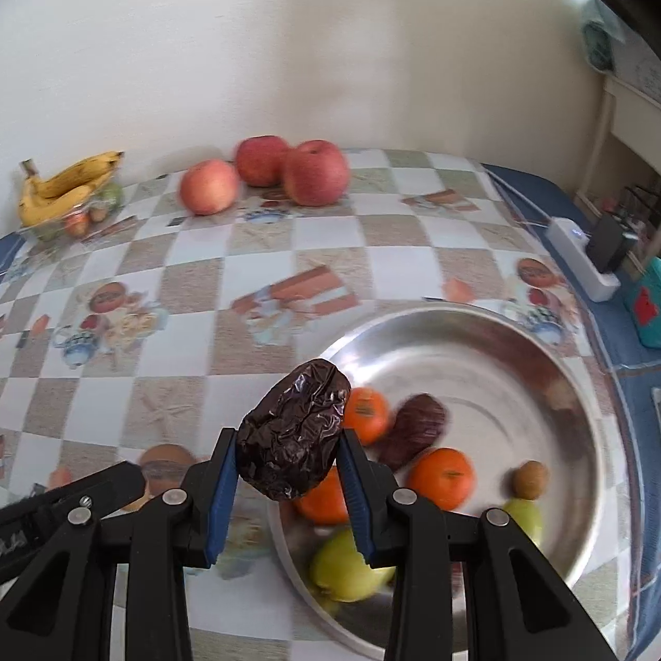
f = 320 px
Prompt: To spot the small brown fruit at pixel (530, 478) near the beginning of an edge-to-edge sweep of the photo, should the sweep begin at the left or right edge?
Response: Right.

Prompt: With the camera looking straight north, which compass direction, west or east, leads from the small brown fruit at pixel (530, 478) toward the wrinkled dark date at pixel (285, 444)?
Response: West.

